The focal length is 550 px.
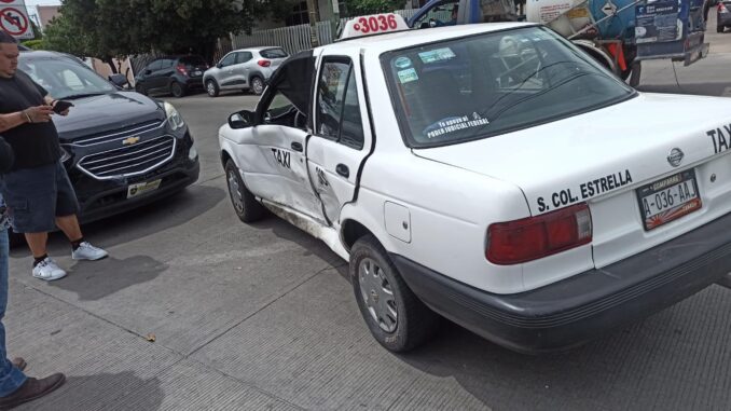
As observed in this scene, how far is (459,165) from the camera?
2.47 metres

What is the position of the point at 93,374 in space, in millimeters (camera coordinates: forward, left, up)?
(3311, 1629, -1013)

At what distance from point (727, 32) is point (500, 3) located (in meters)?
11.7

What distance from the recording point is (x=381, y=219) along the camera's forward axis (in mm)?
2859

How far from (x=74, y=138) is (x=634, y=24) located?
884 cm

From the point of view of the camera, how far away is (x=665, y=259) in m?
2.40

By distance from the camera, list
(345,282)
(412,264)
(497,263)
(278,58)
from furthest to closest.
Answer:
1. (278,58)
2. (345,282)
3. (412,264)
4. (497,263)

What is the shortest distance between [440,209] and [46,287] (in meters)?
3.77

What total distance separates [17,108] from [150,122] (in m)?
1.76

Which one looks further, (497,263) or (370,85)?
(370,85)

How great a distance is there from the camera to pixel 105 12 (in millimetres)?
23406

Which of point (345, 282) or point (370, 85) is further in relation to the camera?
point (345, 282)

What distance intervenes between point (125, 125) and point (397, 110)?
385 centimetres

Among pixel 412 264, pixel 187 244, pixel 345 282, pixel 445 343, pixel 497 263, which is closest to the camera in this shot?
pixel 497 263

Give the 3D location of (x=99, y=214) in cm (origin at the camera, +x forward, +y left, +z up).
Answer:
(555, 267, -9)

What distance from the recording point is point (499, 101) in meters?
2.97

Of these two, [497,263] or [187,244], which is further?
[187,244]

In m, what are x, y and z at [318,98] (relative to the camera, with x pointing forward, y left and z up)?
(3.69, 0.31, 0.71)

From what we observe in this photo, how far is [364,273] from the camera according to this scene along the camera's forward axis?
126 inches

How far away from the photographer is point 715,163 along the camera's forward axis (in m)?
2.63

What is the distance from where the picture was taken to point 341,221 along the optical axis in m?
3.37

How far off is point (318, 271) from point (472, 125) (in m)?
2.00

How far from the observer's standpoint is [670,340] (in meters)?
2.98
